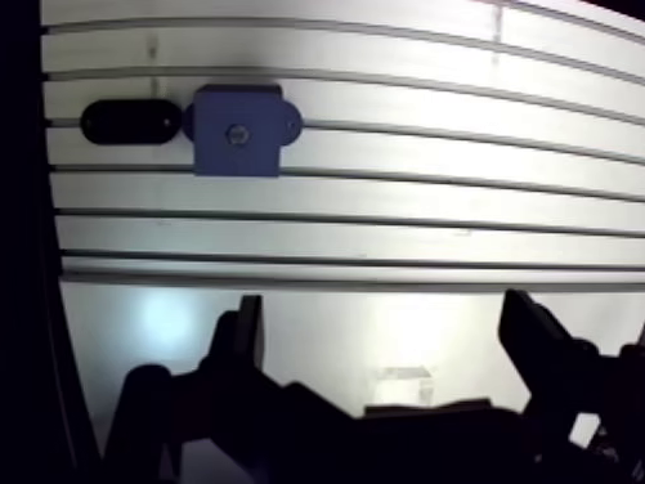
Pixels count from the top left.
1. Could you estimate how far the blue block is from the camera? It may not be in the frame, in which case answer "n/a".
around 41.4 centimeters
2. Looking at this photo, what's the depth of pixel x=596, y=189?
around 54.1 centimeters
3. How far is pixel x=407, y=215 away from pixel x=399, y=66?
around 16.0 centimeters
